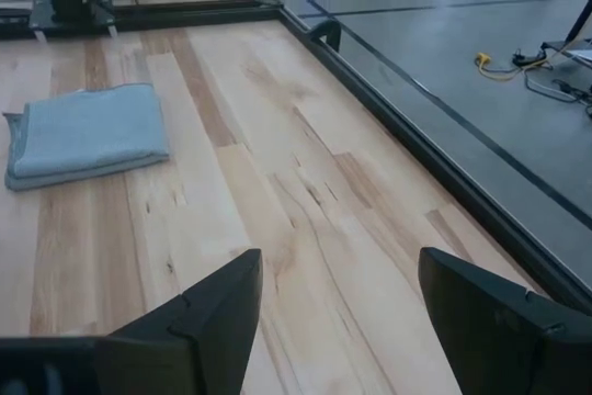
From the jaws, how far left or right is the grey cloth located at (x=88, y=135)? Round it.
Roughly 0.25 m left for the grey cloth located at (x=88, y=135).
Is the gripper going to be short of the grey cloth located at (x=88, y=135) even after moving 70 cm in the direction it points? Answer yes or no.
No.
